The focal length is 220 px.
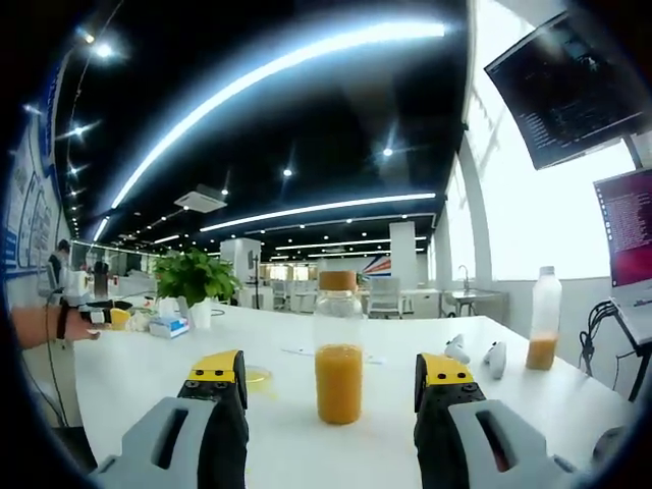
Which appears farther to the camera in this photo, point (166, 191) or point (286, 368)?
point (166, 191)

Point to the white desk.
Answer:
[388, 448]

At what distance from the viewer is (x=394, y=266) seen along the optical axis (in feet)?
15.506

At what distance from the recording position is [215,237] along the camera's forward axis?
5.652 m

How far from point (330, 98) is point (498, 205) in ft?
6.847

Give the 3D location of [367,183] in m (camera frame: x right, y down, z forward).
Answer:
(0.581, -1.264, 3.871)

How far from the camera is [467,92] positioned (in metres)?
1.478

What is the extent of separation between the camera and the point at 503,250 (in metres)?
1.411

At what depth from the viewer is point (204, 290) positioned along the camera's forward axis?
2.219 feet

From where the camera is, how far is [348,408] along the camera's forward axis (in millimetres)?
239

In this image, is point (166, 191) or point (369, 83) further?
point (166, 191)

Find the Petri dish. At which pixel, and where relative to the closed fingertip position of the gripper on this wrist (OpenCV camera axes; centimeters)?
[258, 378], offset (-17.2, 20.6, 24.1)

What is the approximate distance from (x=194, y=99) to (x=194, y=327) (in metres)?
2.397

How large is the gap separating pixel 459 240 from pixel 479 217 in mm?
1131

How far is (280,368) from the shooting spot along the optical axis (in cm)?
43.8

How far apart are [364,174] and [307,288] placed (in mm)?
2753

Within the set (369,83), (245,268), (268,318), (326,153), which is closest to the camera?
(268,318)

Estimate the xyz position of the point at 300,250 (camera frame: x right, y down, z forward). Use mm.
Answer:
(-918, -38, 5454)

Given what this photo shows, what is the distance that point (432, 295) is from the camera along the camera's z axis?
271.6 cm
